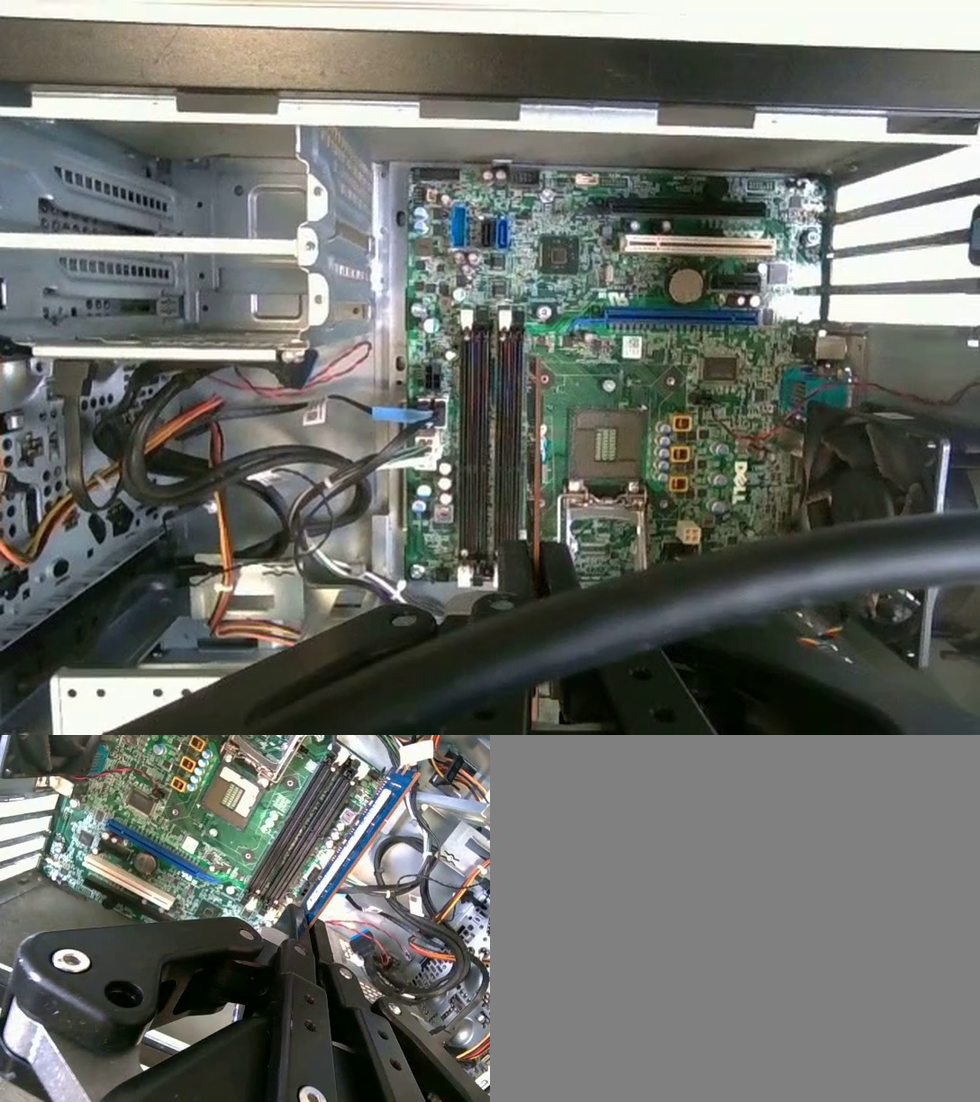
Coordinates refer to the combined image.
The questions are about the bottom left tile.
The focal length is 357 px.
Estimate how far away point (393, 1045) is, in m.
0.089
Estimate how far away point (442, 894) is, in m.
0.359
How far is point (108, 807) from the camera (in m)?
0.320
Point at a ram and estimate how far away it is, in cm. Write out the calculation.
Location: (360, 840)
Edges: (306, 911), (408, 769)
Apparent size = √((408 − 306)² + (911 − 769)²) = 175 px
Physical size ≈ 6.8 cm
Depth = focal length × physical size ÷ apparent size = 357 × 6.8 ÷ 175 = 13.9 cm
